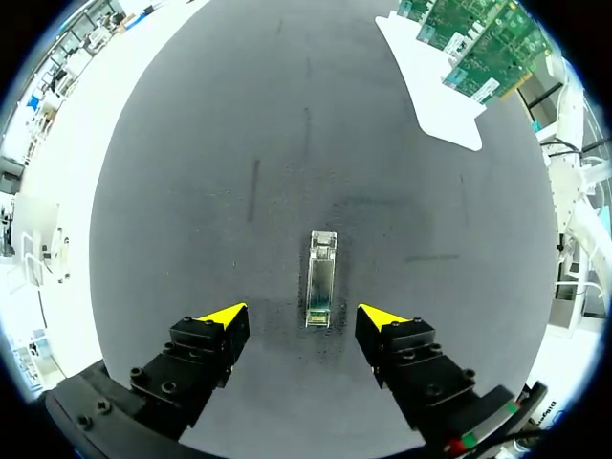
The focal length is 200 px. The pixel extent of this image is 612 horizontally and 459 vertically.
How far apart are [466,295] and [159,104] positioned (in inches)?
13.11

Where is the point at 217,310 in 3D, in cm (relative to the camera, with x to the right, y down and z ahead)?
(-6.0, 5.1, 11.7)

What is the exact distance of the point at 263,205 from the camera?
12.4cm

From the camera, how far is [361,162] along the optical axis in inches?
5.05

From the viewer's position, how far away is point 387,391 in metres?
0.114

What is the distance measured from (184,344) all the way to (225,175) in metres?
0.106

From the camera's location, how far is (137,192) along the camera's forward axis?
121mm

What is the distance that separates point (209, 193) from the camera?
0.403 ft

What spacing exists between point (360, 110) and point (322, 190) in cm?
7.6

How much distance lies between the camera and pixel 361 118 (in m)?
0.132

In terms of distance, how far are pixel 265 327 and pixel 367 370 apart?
80 millimetres

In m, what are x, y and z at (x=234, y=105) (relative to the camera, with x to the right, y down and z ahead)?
(-0.058, -0.102, 0.130)

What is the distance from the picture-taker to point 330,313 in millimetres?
114

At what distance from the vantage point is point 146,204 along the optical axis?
120 millimetres

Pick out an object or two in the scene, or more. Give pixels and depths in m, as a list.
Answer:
- white holder (449, 91): 0.138 m
- optical module (322, 279): 0.115 m
